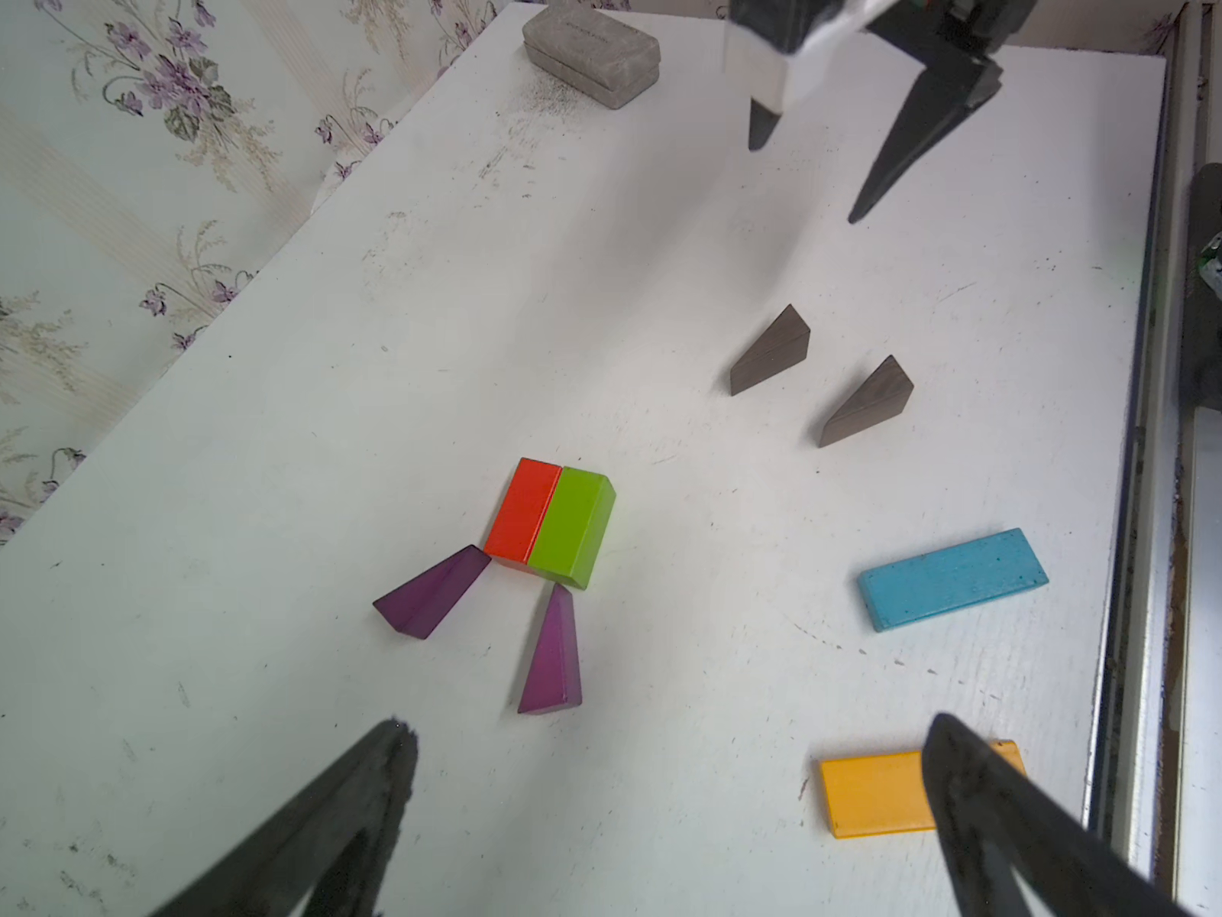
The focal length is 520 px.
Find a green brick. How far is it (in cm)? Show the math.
Pixel: (567, 545)
Edges: (555, 579), (593, 473)
Apparent span = sqrt((593 - 555)^2 + (579 - 473)^2) = 113 px
Actual span: about 6.1 cm
Distance = focal length * actual span / apparent span = 520 * 6.1 / 113 = 28.1 cm
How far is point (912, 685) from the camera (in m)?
0.267
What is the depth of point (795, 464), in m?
0.327
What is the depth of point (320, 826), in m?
0.072
